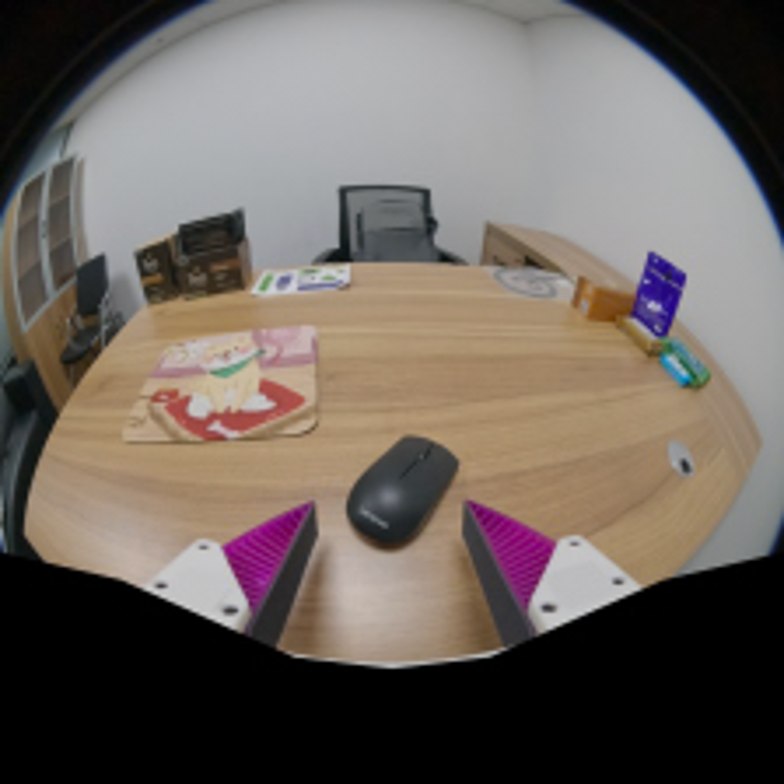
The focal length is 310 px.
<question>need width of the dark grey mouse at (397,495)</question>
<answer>About 2.1 in across.</answer>
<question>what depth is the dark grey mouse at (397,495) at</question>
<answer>Somewhere near 8.3 in.</answer>
